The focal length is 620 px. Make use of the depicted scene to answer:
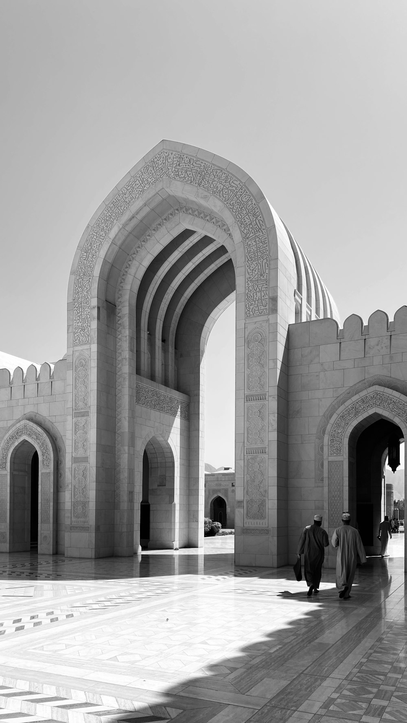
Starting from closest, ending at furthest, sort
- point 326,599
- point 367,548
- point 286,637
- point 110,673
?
point 110,673, point 286,637, point 326,599, point 367,548

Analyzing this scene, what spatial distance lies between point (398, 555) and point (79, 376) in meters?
7.12

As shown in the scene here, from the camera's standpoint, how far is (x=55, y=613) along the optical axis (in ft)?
19.4

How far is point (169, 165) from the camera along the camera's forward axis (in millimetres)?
12078

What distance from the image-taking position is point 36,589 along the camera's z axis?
754 cm

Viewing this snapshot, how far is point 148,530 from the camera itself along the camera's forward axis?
15.5m

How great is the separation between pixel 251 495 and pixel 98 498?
124 inches

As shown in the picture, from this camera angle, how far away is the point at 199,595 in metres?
7.06

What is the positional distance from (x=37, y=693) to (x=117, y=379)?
9254 millimetres

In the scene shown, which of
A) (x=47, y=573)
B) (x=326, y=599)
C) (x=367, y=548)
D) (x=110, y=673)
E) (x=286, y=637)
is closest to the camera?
(x=110, y=673)

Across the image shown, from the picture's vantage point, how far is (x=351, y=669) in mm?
3969

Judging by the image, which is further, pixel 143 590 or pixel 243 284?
pixel 243 284

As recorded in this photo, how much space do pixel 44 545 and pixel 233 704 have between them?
977 centimetres

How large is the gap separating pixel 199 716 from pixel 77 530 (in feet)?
29.1

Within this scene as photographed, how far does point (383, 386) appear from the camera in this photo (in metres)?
9.74

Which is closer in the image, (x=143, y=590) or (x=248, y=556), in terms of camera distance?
(x=143, y=590)

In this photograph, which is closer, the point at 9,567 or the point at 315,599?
the point at 315,599

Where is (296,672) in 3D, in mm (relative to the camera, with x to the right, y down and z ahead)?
(585, 1958, 3930)

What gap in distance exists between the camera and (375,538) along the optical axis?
1244 cm

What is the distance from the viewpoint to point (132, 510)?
12.1m

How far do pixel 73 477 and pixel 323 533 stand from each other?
6151mm

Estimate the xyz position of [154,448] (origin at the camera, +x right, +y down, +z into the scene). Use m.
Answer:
(-1.11, 1.96, 14.12)

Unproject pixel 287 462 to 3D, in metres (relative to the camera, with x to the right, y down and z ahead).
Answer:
(1.40, 1.69, 10.46)
